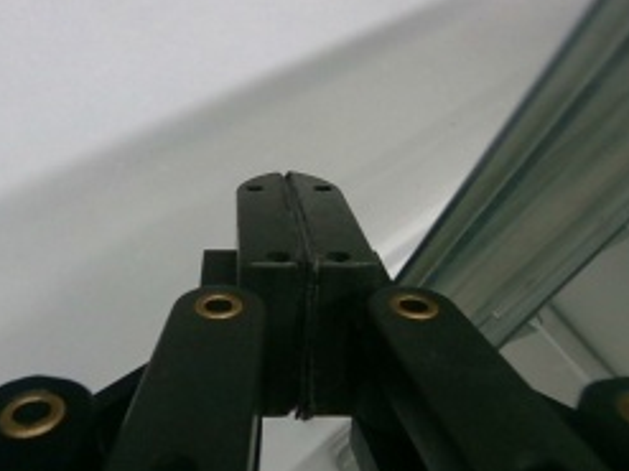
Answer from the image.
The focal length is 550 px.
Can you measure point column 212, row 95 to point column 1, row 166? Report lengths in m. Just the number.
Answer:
0.076
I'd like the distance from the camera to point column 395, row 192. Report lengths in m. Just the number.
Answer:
0.201
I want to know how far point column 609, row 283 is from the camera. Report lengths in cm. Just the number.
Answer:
17.8
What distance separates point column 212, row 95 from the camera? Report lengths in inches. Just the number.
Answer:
7.7
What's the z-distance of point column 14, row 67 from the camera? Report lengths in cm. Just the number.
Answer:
17.5
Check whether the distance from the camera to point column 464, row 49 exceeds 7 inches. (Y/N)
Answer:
Y
